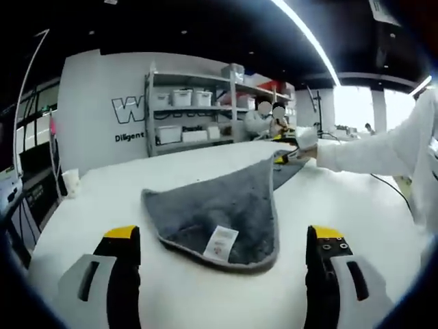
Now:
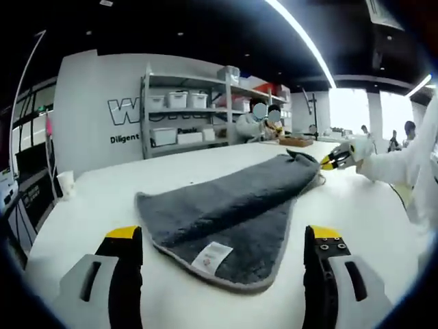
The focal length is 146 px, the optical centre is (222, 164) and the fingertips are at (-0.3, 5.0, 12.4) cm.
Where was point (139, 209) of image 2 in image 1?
[146, 205]
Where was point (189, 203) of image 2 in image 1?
[196, 199]
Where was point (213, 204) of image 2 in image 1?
[221, 200]
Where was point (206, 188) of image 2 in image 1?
[213, 185]
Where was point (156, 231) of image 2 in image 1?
[162, 226]
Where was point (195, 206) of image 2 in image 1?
[202, 202]
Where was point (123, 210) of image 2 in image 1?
[129, 206]
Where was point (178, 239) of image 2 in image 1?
[186, 233]
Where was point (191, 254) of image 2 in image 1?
[198, 247]
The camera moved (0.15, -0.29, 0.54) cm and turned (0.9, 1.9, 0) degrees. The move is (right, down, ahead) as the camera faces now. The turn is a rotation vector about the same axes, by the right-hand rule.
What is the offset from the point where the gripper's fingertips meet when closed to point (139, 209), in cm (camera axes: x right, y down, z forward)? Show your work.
Same point in image 1: (146, 205)
Lens distortion: too large to triangulate
Depth ≈ 24.6 cm
Right of the camera ≈ -16.3 cm
Down from the camera ≈ 8.9 cm
From the fingertips = (right, down, depth) − fingertips = (-16.3, 8.9, 24.6) − (-0.3, 5.0, 12.4) = (-16.0, 3.9, 12.2) cm
Would closing now pinch that exact spot? no
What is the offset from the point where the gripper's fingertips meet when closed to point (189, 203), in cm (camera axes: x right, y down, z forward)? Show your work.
Same point in image 1: (196, 199)
Lens distortion: small
Without the rotation = (196, 199) rotated by (-0.9, -1.9, 0) degrees = (191, 202)
Disparity in x = 191 − 189 = 2 px, too small to triangulate
Depth ≈ 27.1 cm
Right of the camera ≈ -6.4 cm
Down from the camera ≈ 7.6 cm
From the fingertips = (right, down, depth) − fingertips = (-6.4, 7.6, 27.1) − (-0.3, 5.0, 12.4) = (-6.1, 2.6, 14.7) cm
Would closing now pinch that exact spot? no
